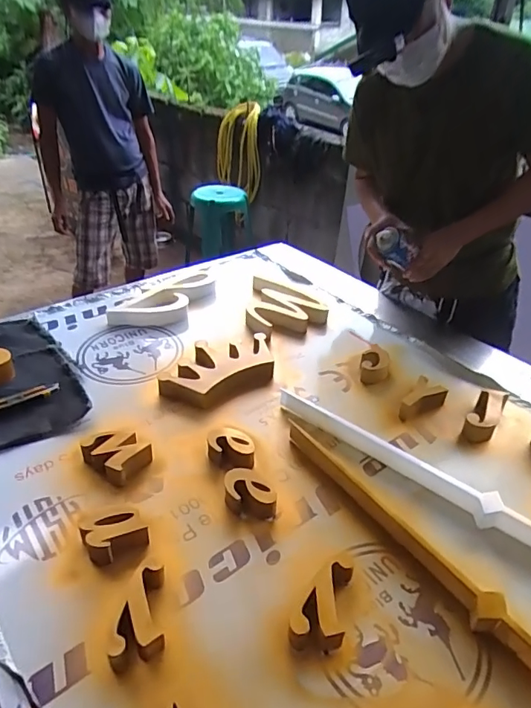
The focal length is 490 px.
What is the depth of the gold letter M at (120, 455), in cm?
87.3
